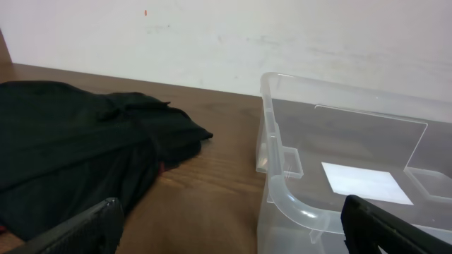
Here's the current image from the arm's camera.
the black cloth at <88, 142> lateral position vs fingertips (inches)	left 6.3
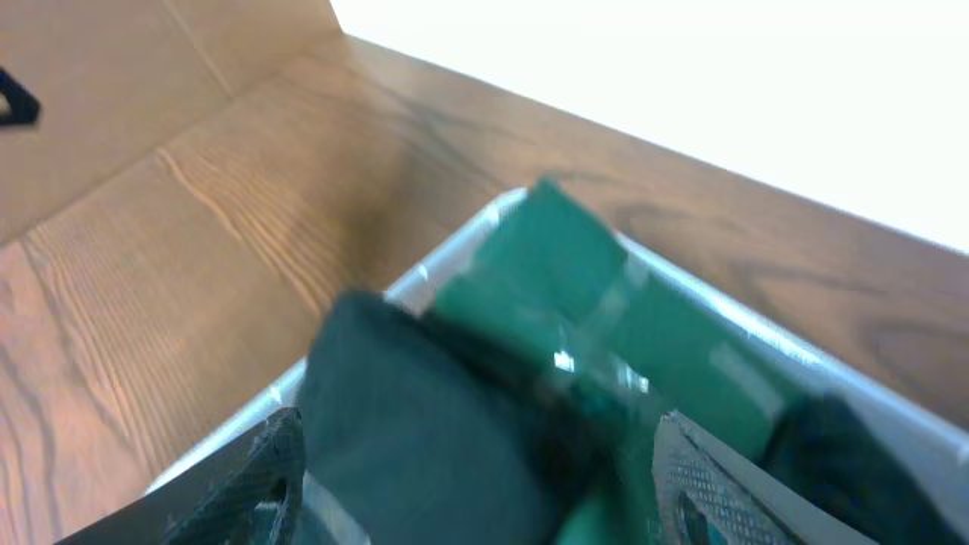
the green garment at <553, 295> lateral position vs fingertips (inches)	right 1.4
